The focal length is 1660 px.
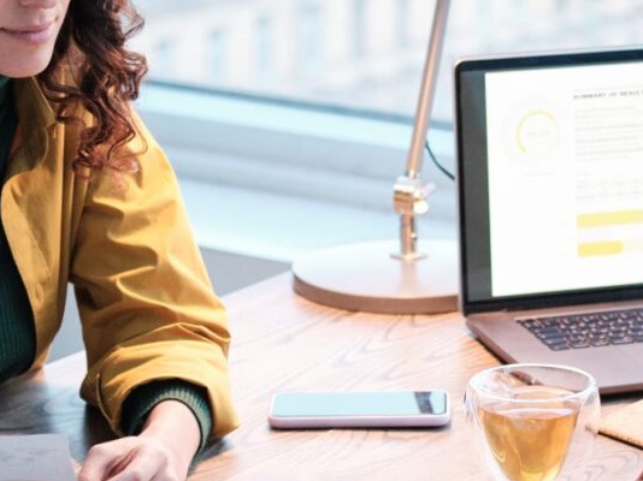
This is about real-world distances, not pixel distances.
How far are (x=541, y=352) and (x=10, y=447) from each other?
62 centimetres

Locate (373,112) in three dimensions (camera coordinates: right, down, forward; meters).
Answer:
(0.09, -0.22, 2.90)

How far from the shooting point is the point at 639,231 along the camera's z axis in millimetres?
1842

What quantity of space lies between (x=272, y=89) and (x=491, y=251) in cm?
123

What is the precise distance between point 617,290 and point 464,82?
0.29 metres

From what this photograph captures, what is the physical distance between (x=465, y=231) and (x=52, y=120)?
0.46 metres

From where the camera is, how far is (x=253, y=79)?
301 centimetres

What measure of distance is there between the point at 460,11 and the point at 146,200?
108 centimetres

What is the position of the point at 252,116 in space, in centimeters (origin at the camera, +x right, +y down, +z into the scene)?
(-12, -22, 299)

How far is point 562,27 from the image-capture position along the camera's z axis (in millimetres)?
2617

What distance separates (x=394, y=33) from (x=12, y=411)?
132 centimetres

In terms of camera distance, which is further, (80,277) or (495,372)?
(80,277)

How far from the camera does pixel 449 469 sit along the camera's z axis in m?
1.50

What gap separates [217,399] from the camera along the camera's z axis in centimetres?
156

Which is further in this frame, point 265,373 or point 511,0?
point 511,0

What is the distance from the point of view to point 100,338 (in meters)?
1.71

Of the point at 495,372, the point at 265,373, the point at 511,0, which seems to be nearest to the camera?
the point at 495,372

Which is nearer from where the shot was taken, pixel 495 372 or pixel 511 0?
pixel 495 372

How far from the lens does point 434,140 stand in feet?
9.23

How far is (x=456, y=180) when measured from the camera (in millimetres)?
1834

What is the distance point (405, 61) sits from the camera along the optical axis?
2.83 meters

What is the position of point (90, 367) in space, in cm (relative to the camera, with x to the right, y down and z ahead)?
(-23, 13, 171)

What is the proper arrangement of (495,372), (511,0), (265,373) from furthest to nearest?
(511,0) → (265,373) → (495,372)
